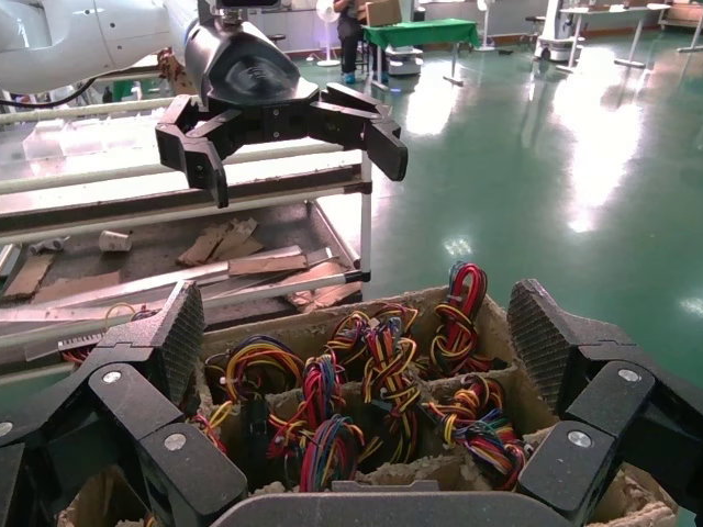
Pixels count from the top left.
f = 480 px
Say the depth of pixel (685, 148). Round it.
Roughly 11 ft.
Please give distance of pixel (561, 35) from pixel (95, 181). Round it.
Roughly 19 ft.
Pixel (580, 223) — depth? Round it.
Roughly 8 ft.
What's the depth to pixel (448, 82)? Round it.
Roughly 16 ft.
